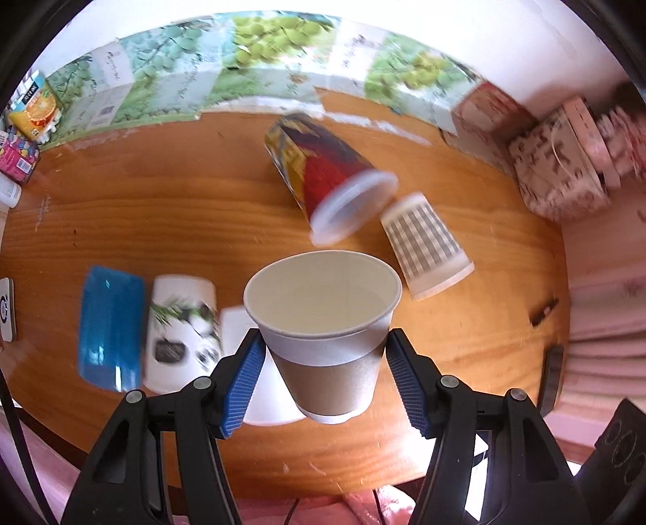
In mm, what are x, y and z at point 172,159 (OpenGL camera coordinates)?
(-168, 123, -218)

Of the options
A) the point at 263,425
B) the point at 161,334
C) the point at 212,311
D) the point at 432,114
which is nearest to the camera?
the point at 161,334

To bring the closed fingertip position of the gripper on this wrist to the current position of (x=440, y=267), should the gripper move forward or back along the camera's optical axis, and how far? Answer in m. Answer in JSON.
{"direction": "forward", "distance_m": 0.062}

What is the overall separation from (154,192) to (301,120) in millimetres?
169

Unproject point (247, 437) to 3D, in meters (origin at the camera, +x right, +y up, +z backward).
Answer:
(-0.076, -0.165, -0.196)

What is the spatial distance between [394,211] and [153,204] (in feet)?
0.79

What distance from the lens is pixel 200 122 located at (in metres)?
0.23

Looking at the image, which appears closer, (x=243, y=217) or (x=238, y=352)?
(x=238, y=352)

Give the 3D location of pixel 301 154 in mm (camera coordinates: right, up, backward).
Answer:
(-17, 92, -182)

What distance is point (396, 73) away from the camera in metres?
0.26

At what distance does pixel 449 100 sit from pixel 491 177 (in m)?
0.14

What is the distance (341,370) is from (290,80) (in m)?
0.34

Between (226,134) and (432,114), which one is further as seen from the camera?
(432,114)

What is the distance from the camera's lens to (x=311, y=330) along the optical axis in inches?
3.31

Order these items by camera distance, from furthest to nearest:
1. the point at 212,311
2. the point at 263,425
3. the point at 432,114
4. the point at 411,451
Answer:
the point at 432,114
the point at 411,451
the point at 263,425
the point at 212,311

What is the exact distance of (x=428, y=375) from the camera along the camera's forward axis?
7.8cm

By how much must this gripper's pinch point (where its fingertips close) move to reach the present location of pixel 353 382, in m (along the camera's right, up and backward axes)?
(0.013, -0.015, 0.028)

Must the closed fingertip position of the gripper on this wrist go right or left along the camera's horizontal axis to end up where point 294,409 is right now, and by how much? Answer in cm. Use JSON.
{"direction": "left", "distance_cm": 2.2}

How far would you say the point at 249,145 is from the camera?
0.24 metres

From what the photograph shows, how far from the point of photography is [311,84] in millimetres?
267

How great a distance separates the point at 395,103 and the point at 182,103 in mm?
294

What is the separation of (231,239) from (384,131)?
9.04 inches

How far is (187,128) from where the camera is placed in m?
0.23

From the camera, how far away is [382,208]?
25.5cm

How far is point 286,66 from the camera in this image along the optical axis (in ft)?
0.84

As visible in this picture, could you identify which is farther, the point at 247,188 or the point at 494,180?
the point at 494,180

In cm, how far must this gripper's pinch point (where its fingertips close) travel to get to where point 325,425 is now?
14.6
